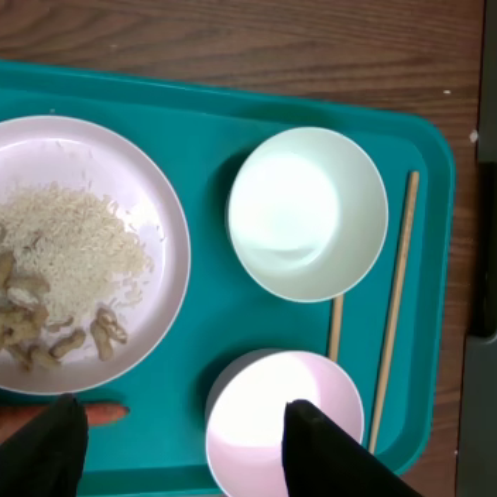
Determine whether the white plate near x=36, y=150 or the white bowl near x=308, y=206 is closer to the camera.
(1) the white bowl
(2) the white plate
(2) the white plate
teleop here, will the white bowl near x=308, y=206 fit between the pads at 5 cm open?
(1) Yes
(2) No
(2) No
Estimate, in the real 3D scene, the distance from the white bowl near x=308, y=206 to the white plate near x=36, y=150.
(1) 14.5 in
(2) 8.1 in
(2) 8.1 in
